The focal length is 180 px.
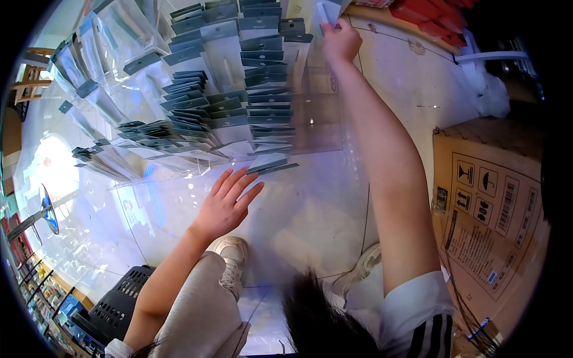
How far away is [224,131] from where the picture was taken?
0.303m

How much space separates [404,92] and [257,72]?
458 millimetres

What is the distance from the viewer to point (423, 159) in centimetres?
46.6

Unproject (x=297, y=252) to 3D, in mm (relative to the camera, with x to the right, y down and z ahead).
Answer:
(65, 222, 519)

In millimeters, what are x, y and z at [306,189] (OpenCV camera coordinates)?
(79, 28, 470)

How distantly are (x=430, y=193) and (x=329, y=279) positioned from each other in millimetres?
498

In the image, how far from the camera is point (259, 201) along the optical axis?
471mm

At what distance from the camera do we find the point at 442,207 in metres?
0.444

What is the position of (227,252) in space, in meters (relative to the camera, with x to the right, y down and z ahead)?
(-0.133, 0.204, 0.466)

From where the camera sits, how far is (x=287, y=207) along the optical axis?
1.568 feet

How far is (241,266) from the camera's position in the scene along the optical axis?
468mm

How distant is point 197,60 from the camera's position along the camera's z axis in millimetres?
233

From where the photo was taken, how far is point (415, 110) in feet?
1.357

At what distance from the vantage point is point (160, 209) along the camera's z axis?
2.477 meters
